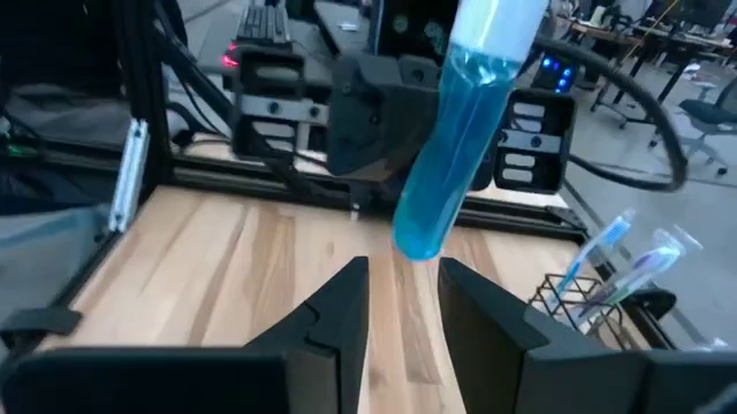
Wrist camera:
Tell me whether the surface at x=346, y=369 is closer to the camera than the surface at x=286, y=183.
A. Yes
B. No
A

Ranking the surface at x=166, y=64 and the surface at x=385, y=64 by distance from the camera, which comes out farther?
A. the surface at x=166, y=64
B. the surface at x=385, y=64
A

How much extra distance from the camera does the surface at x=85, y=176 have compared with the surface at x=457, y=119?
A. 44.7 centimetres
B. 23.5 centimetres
A

